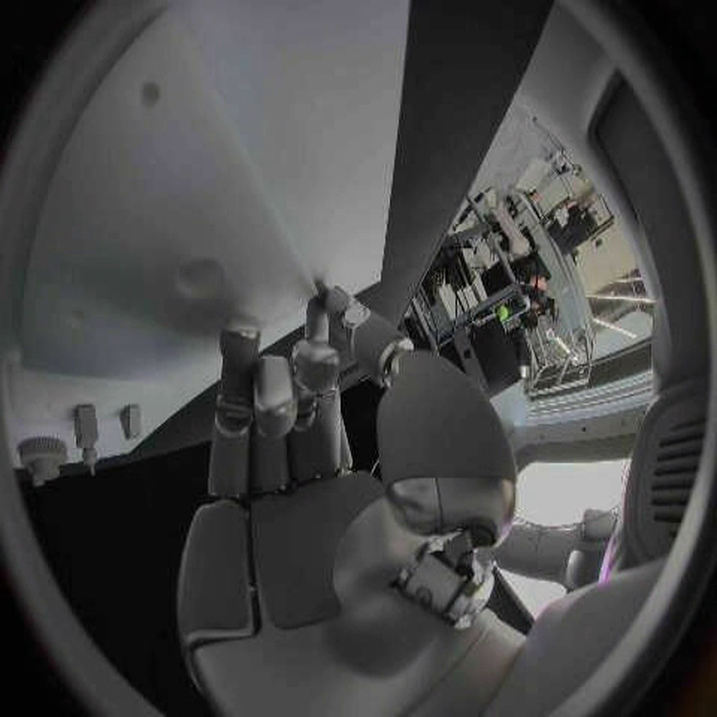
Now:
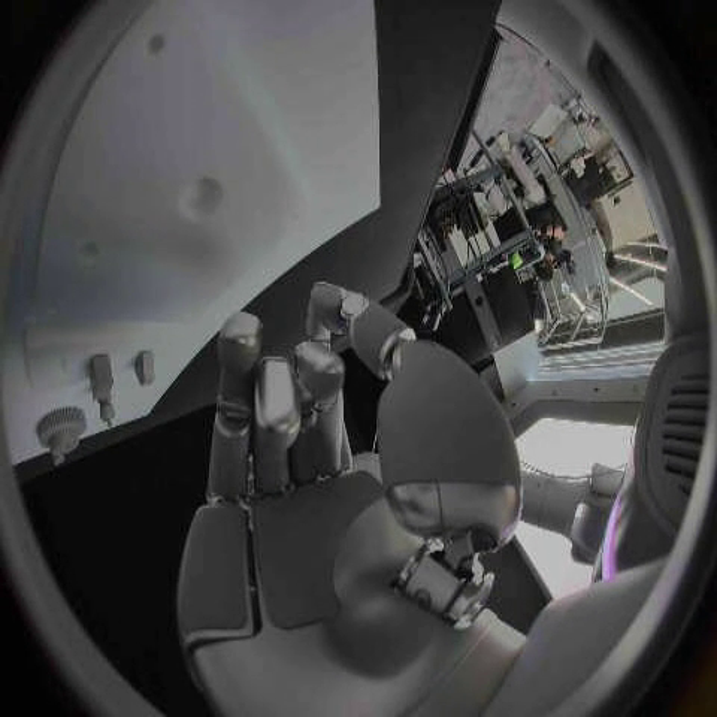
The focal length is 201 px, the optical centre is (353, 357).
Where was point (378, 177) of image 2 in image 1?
[381, 254]
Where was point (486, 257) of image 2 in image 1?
[473, 311]
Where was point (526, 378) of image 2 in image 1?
[514, 423]
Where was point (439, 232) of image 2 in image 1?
[429, 285]
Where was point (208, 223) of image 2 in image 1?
[204, 298]
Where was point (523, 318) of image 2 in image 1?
[510, 367]
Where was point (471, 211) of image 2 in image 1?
[459, 266]
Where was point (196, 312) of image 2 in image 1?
[187, 375]
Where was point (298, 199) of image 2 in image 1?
[299, 277]
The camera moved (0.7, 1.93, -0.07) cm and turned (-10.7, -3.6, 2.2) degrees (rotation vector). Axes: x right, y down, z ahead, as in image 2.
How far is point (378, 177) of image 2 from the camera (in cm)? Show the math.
Same point in image 1: (381, 254)
Lens distortion: too large to triangulate
Depth ≈ 12.0 cm
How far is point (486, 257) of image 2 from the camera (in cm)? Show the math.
Same point in image 1: (473, 311)
Lens distortion: too large to triangulate
Depth ≈ 84.6 cm
